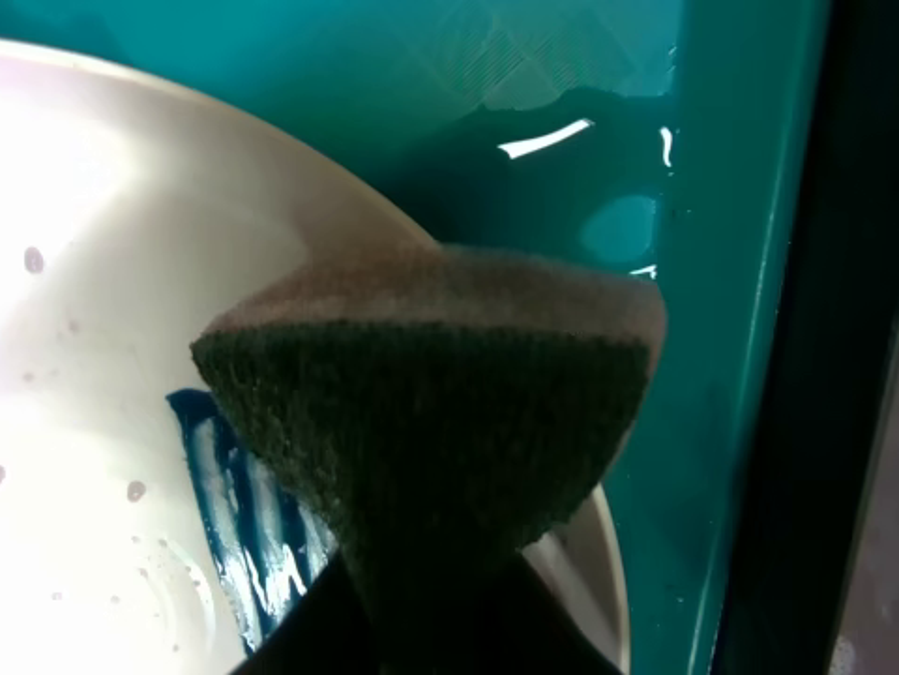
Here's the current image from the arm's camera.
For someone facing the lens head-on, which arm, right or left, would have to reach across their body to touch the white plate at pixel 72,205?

left

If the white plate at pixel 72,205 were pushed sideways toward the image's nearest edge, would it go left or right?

left

